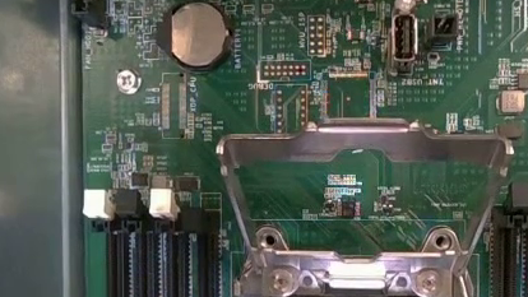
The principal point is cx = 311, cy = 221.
Output the position of the coin battery relative to the camera: x, y, z in cm, axes x right, y down, z forward. (-3.7, -5.9, 15.8)
